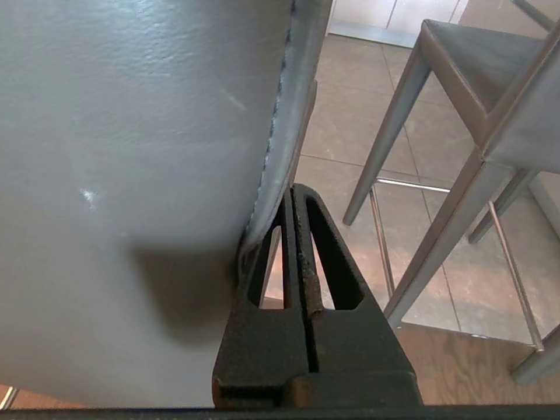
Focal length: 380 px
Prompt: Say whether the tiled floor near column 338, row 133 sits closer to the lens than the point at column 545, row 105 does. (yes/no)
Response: No

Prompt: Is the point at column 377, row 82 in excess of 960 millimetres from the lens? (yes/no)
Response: Yes

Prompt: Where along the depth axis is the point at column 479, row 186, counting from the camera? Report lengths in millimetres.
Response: 530 millimetres

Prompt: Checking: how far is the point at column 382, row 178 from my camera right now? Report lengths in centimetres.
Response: 129.9 centimetres

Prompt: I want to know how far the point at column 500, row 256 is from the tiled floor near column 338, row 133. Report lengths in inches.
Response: 27.7 inches

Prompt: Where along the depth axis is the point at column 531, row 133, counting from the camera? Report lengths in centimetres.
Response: 46.2 centimetres

